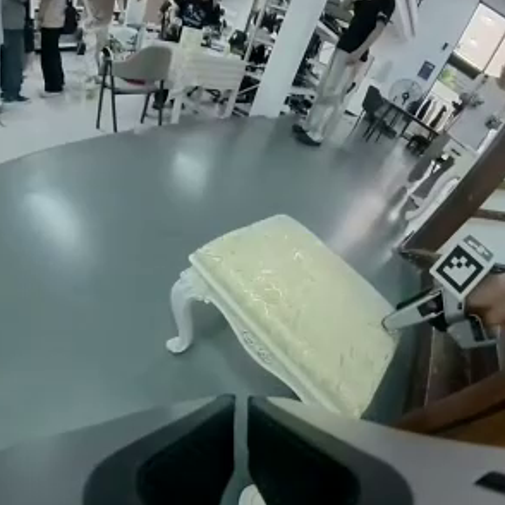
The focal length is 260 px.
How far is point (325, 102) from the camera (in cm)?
208.7
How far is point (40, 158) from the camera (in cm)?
104.1
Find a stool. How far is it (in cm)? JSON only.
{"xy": [291, 298], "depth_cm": 40.2}
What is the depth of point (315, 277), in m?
0.44
